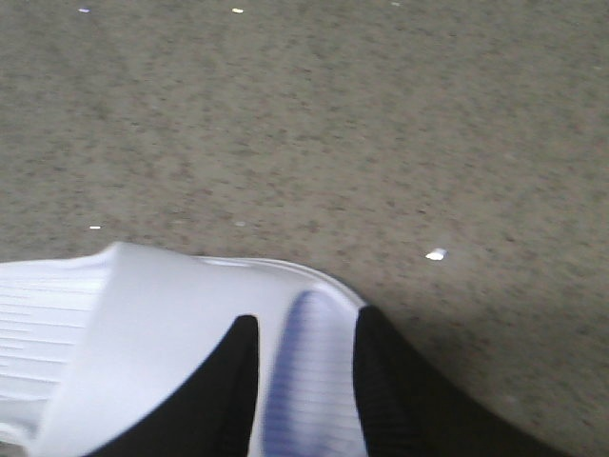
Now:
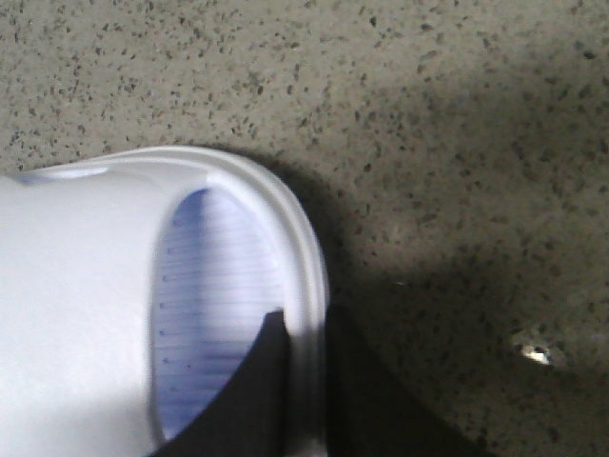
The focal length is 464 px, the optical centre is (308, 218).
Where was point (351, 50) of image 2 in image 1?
[376, 217]
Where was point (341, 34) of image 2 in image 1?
[371, 207]
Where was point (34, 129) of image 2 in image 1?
[150, 235]
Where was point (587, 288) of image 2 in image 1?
[516, 371]
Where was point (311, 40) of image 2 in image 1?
[352, 207]
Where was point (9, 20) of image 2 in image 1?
[143, 164]
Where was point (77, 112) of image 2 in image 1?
[185, 228]
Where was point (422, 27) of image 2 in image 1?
[419, 210]
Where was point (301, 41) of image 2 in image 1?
[345, 207]
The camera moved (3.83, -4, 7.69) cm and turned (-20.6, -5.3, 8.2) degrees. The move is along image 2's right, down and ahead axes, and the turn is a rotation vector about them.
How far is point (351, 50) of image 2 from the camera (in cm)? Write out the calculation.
In image 1: (376, 217)
Lens distortion: small
Corrected for the turn = (376, 217) rotated by (20.6, 5.3, -8.2) degrees = (414, 27)
Parallax in x = 414 - 351 = 63 px
Pixels from centre = 414 - 308 = 106 px
Depth = (focal length · move right - pixels from centre · move ahead) / parallax = (464 · 3.83 - 106 · 7.69) / 63 = (1777.12 - 815.14) / 63 = 961.98 / 63 = 15.3 cm
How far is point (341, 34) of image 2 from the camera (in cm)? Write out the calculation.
In image 1: (371, 207)
Lens distortion: small
Corrected for the turn = (371, 207) rotated by (20.6, 5.3, -8.2) degrees = (408, 16)
Parallax in x = 408 - 341 = 67 px
Pixels from centre = 408 - 308 = 100 px
Depth = (focal length · move right - pixels from centre · move ahead) / parallax = (464 · 3.83 - 100 · 7.69) / 67 = (1777.12 - 769) / 67 = 1008.12 / 67 = 15.0 cm
